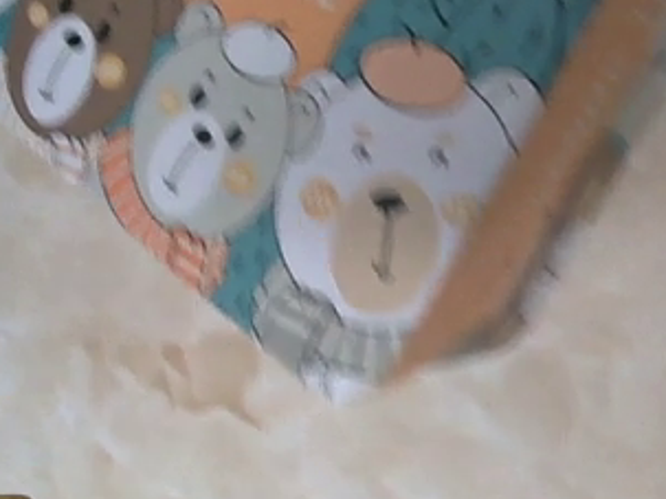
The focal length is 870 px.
pixel x=548, y=47 camera distance - 14 centimeters.
pixel x=179, y=249 depth beyond pixel x=436, y=18 - 3 centimeters.
true distance pixel x=405, y=69 to pixel x=337, y=264 - 4 centimeters.
pixel x=337, y=264 distance from viewpoint - 17 centimeters.
pixel x=278, y=264 camera range - 17 centimeters.
estimated depth of pixel x=405, y=69 - 16 centimeters.
distance between pixel x=436, y=18 and pixel x=541, y=36 - 2 centimeters.
depth reading for pixel x=541, y=36 - 14 centimeters.
